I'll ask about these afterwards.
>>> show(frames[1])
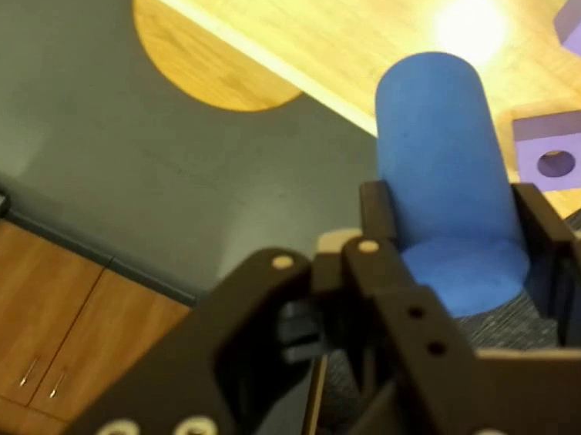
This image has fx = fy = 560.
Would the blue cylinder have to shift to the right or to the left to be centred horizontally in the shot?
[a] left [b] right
a
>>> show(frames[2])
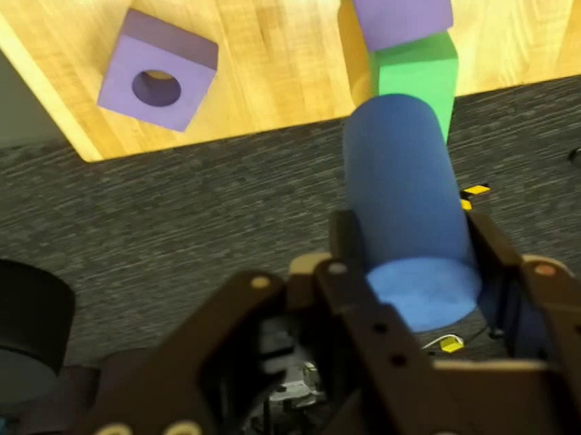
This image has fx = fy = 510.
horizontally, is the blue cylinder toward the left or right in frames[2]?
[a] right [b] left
a
